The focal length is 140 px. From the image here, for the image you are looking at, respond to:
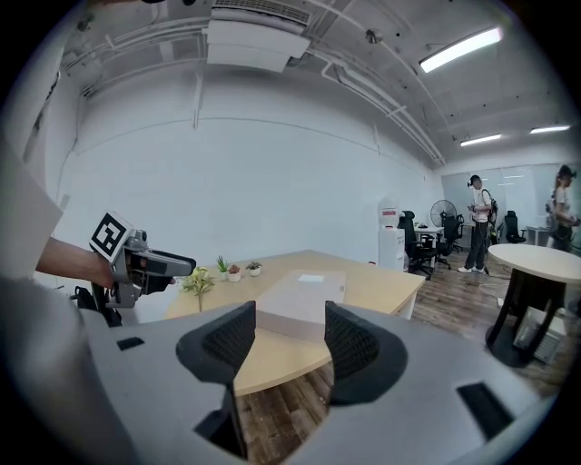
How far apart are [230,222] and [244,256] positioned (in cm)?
31.6

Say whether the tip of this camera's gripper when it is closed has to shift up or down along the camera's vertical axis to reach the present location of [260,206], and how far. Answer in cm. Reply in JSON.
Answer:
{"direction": "up", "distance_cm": 29.2}

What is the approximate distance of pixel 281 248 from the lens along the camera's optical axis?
1255 millimetres

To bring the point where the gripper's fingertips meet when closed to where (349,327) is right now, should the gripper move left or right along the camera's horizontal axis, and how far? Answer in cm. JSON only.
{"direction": "right", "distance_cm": 3.9}

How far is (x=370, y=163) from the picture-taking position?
175.6cm

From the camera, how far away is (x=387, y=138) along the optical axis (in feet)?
6.53

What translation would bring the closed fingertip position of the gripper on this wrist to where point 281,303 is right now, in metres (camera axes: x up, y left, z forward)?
(-0.127, 0.016, 0.222)

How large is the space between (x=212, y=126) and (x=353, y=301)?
5.323 ft

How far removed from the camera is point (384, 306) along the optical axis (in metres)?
0.33

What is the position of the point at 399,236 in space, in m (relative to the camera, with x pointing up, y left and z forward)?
(-0.038, -1.541, 1.634)

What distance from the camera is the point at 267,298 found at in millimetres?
359

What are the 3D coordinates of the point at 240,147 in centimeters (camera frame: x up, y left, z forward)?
(78.2, 45.9, 107.6)

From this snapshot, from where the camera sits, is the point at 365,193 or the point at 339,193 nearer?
the point at 339,193

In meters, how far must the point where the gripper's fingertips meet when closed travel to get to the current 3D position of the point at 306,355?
0.22

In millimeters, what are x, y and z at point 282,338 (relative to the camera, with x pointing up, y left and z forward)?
(-241, 19, 270)

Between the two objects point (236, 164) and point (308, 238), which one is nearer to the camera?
point (236, 164)

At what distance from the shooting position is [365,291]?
44.3 centimetres

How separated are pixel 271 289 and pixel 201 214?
931 millimetres

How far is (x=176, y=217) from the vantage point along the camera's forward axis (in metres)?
0.91

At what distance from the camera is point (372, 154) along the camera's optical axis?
70.17 inches

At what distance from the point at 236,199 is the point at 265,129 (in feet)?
2.56

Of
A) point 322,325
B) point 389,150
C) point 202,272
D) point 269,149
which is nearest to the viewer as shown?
point 322,325

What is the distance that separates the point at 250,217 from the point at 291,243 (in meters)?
0.46

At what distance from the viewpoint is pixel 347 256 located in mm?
1578

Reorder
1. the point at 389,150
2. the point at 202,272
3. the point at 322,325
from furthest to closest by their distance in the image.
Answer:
the point at 389,150 > the point at 202,272 > the point at 322,325

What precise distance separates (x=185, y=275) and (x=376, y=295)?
0.53 meters

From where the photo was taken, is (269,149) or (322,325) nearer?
(322,325)
